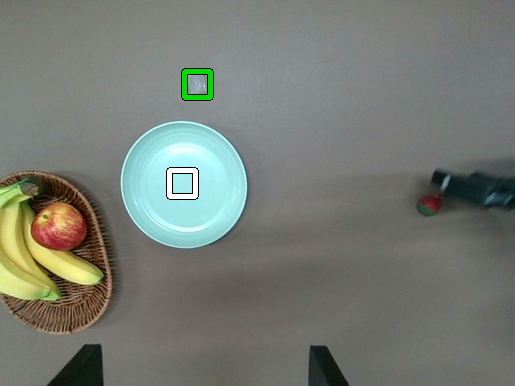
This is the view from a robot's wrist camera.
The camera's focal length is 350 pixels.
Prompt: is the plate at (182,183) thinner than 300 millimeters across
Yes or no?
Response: yes

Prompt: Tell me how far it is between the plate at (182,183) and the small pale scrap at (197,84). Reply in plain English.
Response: 154 millimeters or so.

